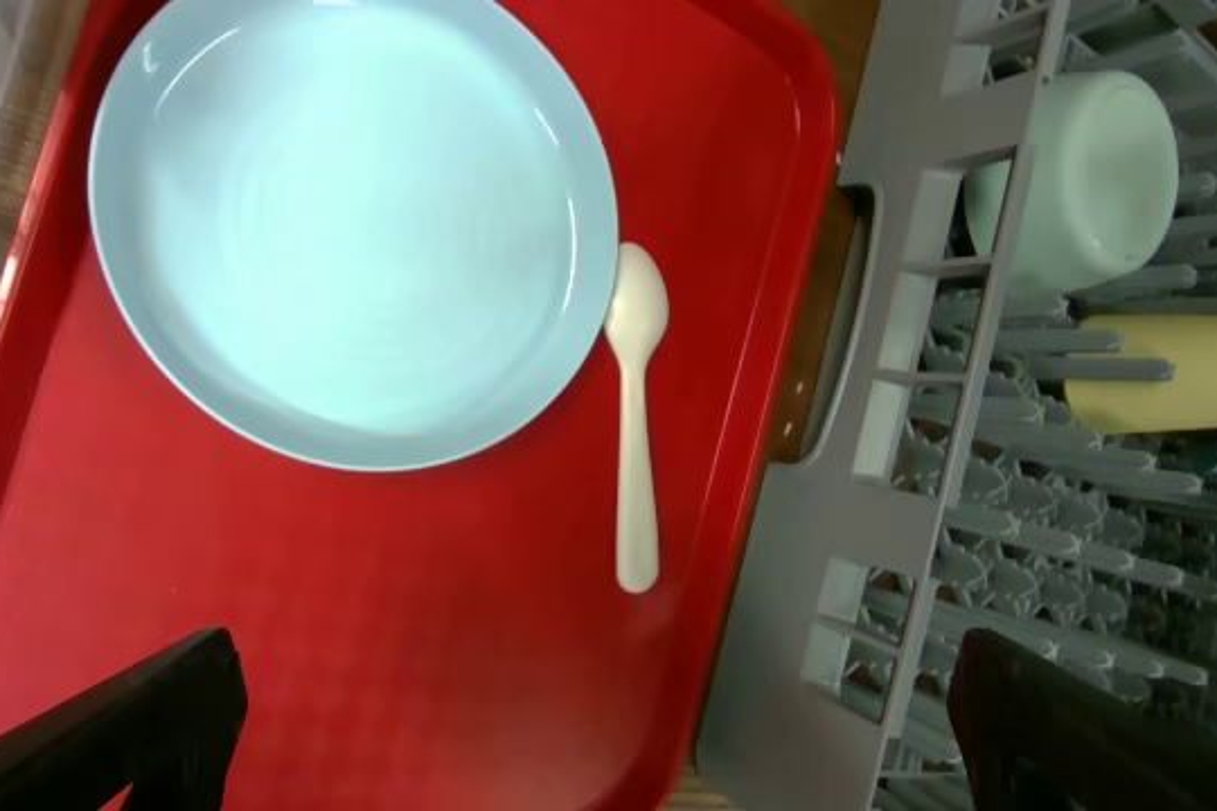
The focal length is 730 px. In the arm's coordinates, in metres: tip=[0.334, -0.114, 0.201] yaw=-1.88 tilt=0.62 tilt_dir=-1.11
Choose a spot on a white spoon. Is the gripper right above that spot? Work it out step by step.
White spoon: pixel (638, 296)
Spot straight below the gripper: (351, 474)
Error right in the image ≈ 0.120 m
Error up in the image ≈ 0.075 m
Image right, in the arm's axes = (cos(yaw), sin(yaw)) = (cos(-1.88), sin(-1.88)) = (-0.304, -0.953)
Image up, in the arm's axes = (-sin(yaw), cos(yaw)) = (0.953, -0.304)
Move = error right * image right + error up * image up = 0.120 * (-0.304, -0.953) + 0.075 * (0.953, -0.304) = (0.035, -0.137) m
Target = tip + move = (0.334, -0.114) + (0.035, -0.137) = (0.369, -0.251) m
Distance to move = sqrt(0.035^2 + (-0.137)^2) = 0.141 m
Lined up (within 0.02 m)? 0.141 >= 0.02, so no
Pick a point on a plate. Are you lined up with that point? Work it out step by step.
Plate: pixel (354, 199)
Spot straight below the gripper: (351, 474)
Error right in the image ≈ 0.000 m
Error up in the image ≈ 0.105 m
Image right, in the arm's axes = (cos(yaw), sin(yaw)) = (cos(-1.88), sin(-1.88)) = (-0.304, -0.953)
Image up, in the arm's axes = (-sin(yaw), cos(yaw)) = (0.953, -0.304)
Move = error right * image right + error up * image up = 0.000 * (-0.304, -0.953) + 0.105 * (0.953, -0.304) = (0.100, -0.032) m
Target = tip + move = (0.334, -0.114) + (0.100, -0.032) = (0.434, -0.146) m
Distance to move = sqrt(0.100^2 + (-0.032)^2) = 0.105 m
Lined up (within 0.02 m)? 0.105 >= 0.02, so no
